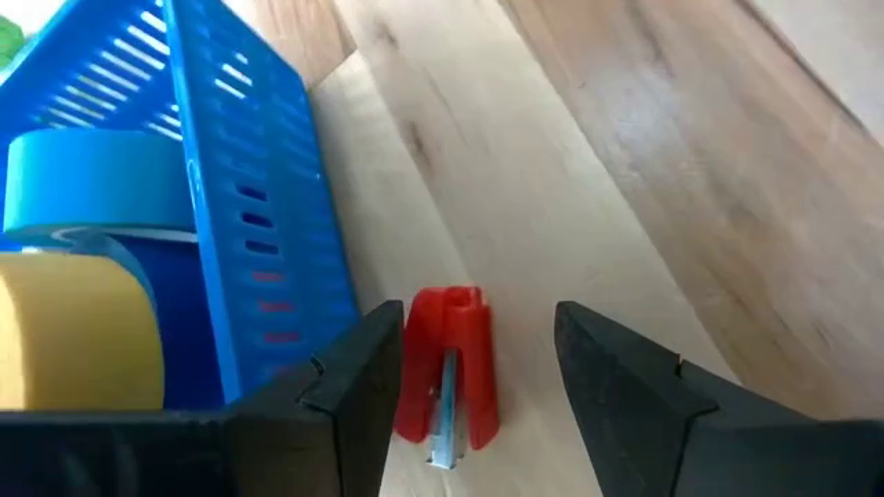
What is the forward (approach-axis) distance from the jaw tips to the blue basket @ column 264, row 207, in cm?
1.0 centimetres.

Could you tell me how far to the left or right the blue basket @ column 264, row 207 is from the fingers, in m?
Left: 0.054 metres.

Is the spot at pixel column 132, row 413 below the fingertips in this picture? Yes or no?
Yes.

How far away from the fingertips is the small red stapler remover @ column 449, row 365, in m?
0.013 metres.

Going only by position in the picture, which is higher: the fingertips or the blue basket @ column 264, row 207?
The blue basket @ column 264, row 207.

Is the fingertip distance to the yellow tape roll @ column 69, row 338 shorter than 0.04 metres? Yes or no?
No.

